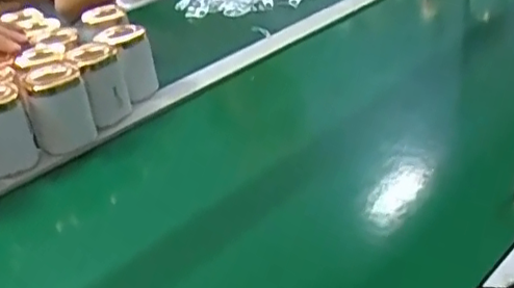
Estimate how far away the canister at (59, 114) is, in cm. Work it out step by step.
Opposite edges: (47, 64), (70, 152)
True size ~ 9.1 cm
Size in the image = sqrt((70 - 47)**2 + (152 - 64)**2) = 91 px
Focal length ~ 660 px
Distance = focal length * true size / size in the image = 660 * 9.1 / 91 = 66.0 cm
